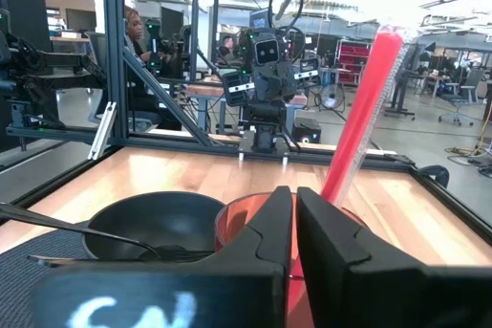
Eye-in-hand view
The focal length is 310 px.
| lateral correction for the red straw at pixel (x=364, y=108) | right |
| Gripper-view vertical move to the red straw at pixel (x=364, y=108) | up |
